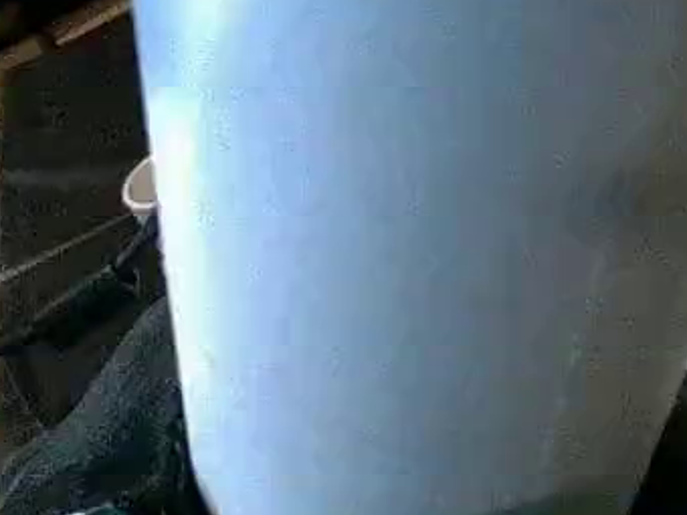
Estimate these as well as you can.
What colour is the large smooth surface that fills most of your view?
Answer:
Pale bluish white
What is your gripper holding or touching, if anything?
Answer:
I can't tell, because no gripper fingers are clearly visible in the photo.
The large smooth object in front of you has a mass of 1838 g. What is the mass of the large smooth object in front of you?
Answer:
1838 g
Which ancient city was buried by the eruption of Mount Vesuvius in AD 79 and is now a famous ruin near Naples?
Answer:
Pompeii
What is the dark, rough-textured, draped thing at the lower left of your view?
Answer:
It looks like a piece of dark cloth.
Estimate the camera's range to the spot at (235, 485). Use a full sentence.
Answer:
From where the picture was taken, the spot at (235, 485) is about 2.6 inches away.
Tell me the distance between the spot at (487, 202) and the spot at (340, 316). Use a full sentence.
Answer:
The distance from the spot at (487, 202) to the spot at (340, 316) is 0.5 inches.
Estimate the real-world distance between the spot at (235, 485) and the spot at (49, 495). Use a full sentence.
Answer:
The spot at (49, 495) lies at a distance from the spot at (235, 485) of about 0.6 inches.
